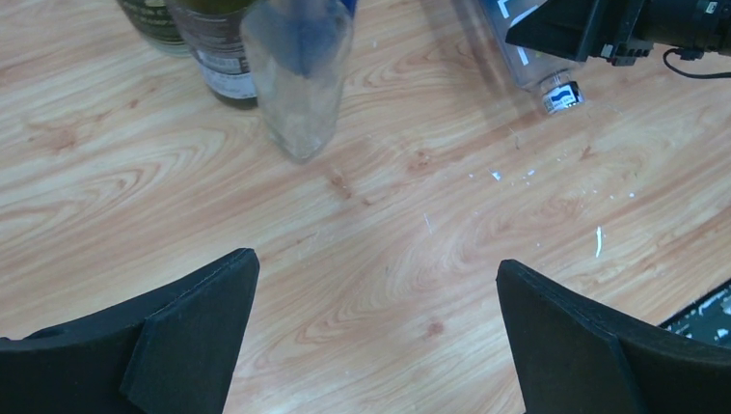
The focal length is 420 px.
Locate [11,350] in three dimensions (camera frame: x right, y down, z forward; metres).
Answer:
(-0.044, 0.018, 0.053)

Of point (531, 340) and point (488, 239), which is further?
point (488, 239)

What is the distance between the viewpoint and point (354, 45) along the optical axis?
1.459 ft

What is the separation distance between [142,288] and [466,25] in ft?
1.41

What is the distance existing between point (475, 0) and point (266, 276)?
1.259 feet

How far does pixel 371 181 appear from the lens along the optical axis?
16.66 inches

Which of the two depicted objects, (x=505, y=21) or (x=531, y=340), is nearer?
(x=531, y=340)

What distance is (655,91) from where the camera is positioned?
0.49 m

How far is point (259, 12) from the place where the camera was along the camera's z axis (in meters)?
0.22

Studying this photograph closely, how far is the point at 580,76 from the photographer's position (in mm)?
480

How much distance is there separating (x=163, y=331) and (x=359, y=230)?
328 millimetres

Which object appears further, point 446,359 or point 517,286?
point 446,359

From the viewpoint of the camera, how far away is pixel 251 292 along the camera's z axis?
14.7 cm

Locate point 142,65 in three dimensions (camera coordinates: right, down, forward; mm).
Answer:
(-217, -138, 409)

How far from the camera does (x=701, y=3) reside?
27.9 cm

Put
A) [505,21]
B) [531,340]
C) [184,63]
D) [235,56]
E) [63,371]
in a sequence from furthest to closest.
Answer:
[184,63] → [505,21] → [235,56] → [531,340] → [63,371]

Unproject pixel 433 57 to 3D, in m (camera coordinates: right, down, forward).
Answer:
(0.075, -0.164, 0.456)

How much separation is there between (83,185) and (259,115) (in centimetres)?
17.1

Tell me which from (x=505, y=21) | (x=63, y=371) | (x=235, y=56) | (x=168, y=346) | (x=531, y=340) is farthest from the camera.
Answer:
(x=505, y=21)

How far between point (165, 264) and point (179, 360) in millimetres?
320

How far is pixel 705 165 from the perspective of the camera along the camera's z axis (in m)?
0.49

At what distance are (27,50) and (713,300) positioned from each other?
759 millimetres

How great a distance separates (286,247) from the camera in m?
0.40
